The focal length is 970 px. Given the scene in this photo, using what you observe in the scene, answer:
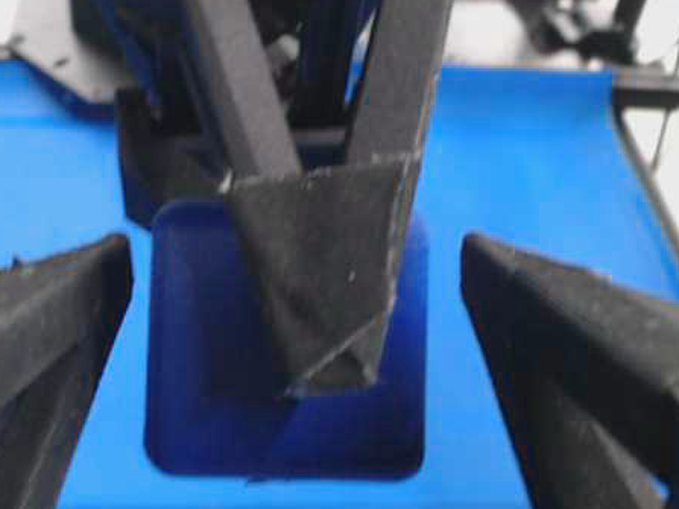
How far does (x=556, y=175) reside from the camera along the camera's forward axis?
2.055 ft

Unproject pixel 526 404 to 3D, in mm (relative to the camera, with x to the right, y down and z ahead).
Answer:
(26, 21, 139)

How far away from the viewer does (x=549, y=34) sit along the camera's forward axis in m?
0.757

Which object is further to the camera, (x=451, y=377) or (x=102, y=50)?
(x=102, y=50)

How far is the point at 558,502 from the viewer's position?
128 millimetres

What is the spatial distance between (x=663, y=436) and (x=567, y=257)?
0.491m

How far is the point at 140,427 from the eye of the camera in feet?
1.478

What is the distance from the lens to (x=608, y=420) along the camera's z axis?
106 mm

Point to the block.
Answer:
(205, 386)

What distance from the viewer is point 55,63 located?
1.980 feet

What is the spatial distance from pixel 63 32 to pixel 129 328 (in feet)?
0.792

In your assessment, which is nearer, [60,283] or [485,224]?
[60,283]

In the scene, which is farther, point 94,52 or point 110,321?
point 94,52

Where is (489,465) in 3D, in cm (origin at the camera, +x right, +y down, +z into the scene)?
(7.0, 9.9, 46.3)

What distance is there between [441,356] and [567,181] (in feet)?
0.583

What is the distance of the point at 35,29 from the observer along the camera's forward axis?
627 millimetres

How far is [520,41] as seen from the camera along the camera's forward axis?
744mm

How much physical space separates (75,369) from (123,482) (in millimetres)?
305
